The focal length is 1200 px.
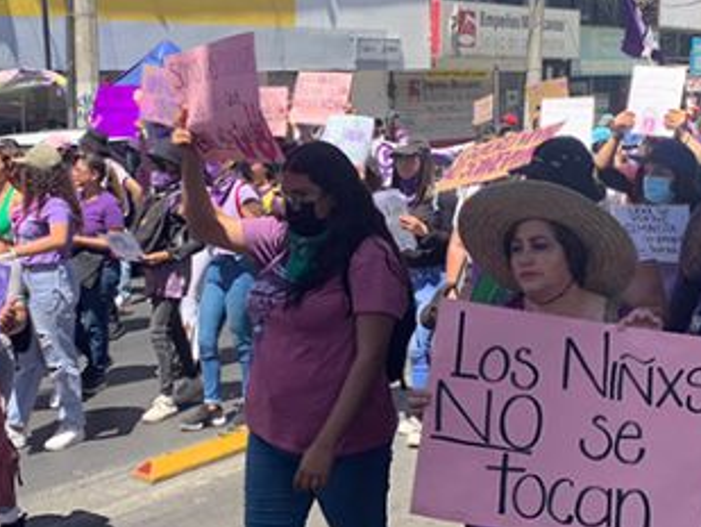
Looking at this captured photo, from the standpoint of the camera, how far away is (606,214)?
3.01 m

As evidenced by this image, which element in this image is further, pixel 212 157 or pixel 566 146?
pixel 566 146

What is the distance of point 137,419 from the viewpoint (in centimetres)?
732

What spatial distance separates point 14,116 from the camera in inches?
730

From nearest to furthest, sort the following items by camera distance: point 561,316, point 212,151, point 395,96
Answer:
1. point 561,316
2. point 212,151
3. point 395,96

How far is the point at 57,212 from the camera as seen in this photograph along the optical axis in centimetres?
662

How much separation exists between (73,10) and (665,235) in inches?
539

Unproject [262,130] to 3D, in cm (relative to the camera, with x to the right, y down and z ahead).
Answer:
(-29, -44, 400)

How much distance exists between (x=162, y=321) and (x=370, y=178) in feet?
5.22

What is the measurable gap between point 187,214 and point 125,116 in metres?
10.5

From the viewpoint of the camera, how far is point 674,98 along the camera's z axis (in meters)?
12.0

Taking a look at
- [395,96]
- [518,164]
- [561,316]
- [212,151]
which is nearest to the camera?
[561,316]

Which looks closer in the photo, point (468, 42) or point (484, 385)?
point (484, 385)

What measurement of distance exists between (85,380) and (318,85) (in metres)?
4.74

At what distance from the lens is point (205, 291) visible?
698 centimetres

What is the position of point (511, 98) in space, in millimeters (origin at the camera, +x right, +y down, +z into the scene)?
(4170, -4259, 31175)

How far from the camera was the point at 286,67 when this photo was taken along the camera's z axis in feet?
77.2

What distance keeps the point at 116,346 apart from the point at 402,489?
14.4 ft

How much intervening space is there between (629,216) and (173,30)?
17467 millimetres

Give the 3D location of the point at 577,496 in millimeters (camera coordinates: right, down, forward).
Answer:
(547, 562, 2895)

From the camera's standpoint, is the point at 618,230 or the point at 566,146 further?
the point at 566,146

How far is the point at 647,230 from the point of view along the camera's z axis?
4999 mm

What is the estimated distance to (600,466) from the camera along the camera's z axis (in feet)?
9.54
